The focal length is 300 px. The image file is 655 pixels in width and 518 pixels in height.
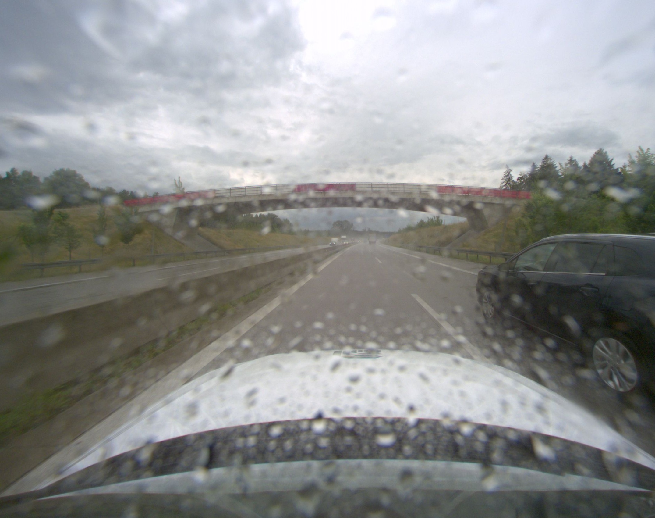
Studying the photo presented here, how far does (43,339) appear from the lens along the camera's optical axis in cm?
338

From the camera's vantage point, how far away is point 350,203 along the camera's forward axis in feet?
125

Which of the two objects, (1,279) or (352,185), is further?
(352,185)

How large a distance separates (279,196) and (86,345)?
112ft

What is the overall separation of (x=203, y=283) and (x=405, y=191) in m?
32.2

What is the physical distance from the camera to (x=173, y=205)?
38.6 m

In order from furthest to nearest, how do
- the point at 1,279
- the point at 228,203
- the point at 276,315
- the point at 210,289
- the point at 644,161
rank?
1. the point at 228,203
2. the point at 1,279
3. the point at 644,161
4. the point at 210,289
5. the point at 276,315

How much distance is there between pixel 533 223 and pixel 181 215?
39.0m

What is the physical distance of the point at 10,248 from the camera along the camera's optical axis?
25366 millimetres

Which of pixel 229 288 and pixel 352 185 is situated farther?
pixel 352 185

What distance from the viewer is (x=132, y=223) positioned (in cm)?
2742

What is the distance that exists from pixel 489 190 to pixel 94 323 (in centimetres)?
3885

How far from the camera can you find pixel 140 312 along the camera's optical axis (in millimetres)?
4860

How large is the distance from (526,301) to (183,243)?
41.1 metres

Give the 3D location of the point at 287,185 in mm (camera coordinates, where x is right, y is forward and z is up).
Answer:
(-4938, 37063, 9083)

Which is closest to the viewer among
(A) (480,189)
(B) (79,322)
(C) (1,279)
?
(B) (79,322)

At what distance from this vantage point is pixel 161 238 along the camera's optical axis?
117ft

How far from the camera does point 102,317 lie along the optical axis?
4.16 metres

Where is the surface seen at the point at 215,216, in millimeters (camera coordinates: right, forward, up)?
(-14693, 40401, 5680)

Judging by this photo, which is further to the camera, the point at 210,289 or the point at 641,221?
the point at 641,221

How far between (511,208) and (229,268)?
36.6m

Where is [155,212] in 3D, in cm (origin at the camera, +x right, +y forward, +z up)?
(-2161, 3924, 595)

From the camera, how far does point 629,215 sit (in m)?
11.6
